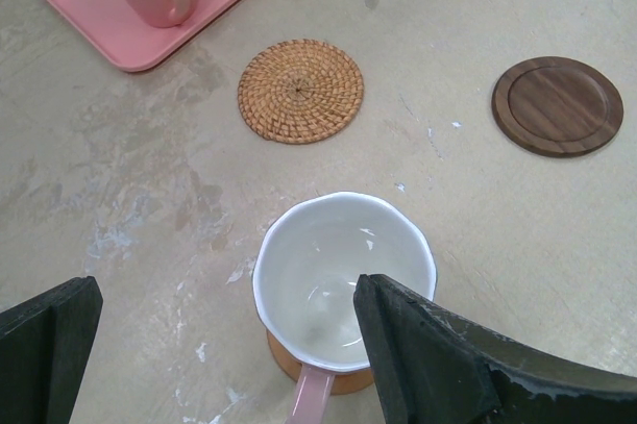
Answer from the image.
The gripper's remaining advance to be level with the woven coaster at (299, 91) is 254 millimetres.
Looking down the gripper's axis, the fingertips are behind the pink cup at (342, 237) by 65 millimetres.
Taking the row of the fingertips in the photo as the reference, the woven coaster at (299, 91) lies above it.
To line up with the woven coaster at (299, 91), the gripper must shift right.
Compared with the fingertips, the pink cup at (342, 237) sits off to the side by 54 millimetres right.
